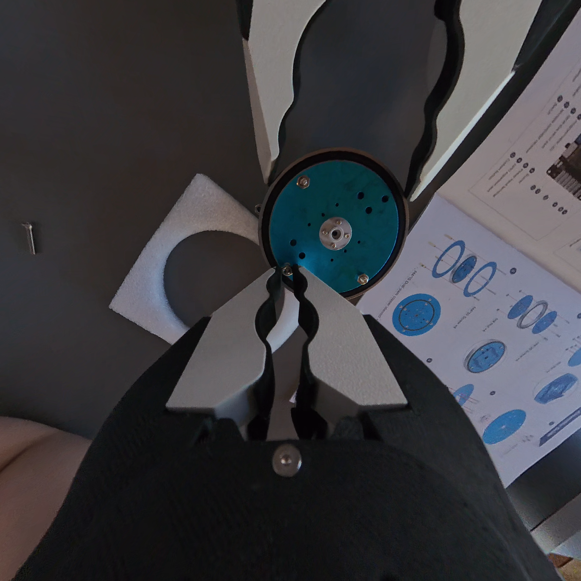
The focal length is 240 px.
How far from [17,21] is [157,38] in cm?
7.4

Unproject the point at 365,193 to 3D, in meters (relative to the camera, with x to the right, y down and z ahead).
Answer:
(0.045, -0.057, 0.144)

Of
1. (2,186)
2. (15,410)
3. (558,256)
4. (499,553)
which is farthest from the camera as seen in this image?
(15,410)

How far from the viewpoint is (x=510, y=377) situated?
0.229m

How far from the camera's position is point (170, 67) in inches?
5.58

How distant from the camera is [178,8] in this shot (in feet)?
0.436

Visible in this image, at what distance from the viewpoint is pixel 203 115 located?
0.151 meters

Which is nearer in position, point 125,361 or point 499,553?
point 499,553

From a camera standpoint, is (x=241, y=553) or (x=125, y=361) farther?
(x=125, y=361)

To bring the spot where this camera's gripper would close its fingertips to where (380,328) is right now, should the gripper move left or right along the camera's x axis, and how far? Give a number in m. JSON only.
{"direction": "right", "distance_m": 0.035}

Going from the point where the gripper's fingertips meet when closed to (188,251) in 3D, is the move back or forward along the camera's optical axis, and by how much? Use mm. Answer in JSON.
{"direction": "forward", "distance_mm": 26}

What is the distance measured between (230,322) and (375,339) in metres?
0.053

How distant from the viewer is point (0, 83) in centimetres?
14.1

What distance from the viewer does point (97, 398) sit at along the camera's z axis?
222mm

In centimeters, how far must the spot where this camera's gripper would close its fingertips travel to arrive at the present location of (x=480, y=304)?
16.7

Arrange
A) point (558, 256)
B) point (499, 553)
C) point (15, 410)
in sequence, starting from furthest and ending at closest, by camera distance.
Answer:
point (15, 410), point (558, 256), point (499, 553)

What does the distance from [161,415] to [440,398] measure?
74mm

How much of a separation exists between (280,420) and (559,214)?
27.4cm

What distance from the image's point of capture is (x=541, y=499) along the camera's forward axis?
0.297 meters

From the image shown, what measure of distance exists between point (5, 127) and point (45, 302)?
0.117 metres

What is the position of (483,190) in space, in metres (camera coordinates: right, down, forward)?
(0.130, -0.067, 0.164)

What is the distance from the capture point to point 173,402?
0.065 metres

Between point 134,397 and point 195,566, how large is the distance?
0.042 meters

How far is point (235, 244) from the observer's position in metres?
0.179

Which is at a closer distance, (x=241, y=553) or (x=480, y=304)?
(x=241, y=553)

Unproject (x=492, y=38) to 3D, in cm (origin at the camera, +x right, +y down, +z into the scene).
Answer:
(7.0, -8.7, 8.4)

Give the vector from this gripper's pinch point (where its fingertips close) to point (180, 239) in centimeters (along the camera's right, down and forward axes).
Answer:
(-7.3, -2.1, 1.2)
